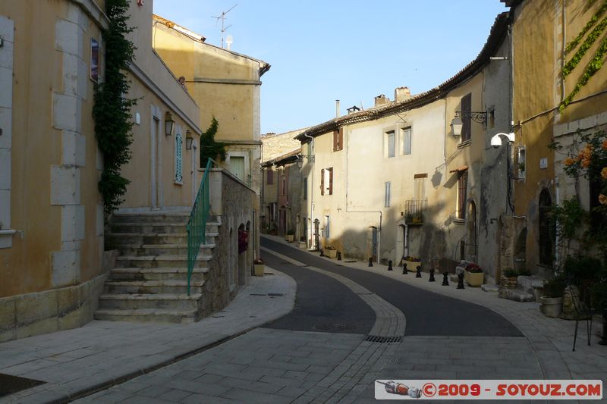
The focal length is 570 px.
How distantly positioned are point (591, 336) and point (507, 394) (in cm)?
345

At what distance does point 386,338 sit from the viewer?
867 centimetres

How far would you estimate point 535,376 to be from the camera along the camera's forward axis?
249 inches

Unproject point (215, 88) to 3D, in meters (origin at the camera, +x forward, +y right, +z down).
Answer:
(25.23, -3.92, -5.04)

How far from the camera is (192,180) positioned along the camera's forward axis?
18.9 meters

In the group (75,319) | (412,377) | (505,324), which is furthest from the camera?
(505,324)

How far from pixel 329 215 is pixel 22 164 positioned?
93.9 ft

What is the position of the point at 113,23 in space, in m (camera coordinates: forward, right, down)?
(9.09, -3.03, -2.85)

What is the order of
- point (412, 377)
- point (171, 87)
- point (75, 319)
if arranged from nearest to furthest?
point (412, 377)
point (75, 319)
point (171, 87)

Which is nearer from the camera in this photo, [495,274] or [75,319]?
[75,319]

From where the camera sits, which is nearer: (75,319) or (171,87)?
(75,319)

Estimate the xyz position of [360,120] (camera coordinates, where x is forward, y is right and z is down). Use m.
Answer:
(31.09, 3.09, -4.47)

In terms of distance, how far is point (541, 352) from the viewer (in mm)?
7488

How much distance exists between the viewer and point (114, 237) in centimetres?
992

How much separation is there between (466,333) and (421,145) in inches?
683

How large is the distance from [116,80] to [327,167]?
87.8 ft

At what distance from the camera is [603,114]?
33.7 feet

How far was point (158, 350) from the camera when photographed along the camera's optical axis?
22.8ft

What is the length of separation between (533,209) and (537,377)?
808 centimetres

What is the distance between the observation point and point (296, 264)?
29.0 m

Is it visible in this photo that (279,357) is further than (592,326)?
No

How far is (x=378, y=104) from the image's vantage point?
116ft

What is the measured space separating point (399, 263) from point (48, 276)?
2168 cm
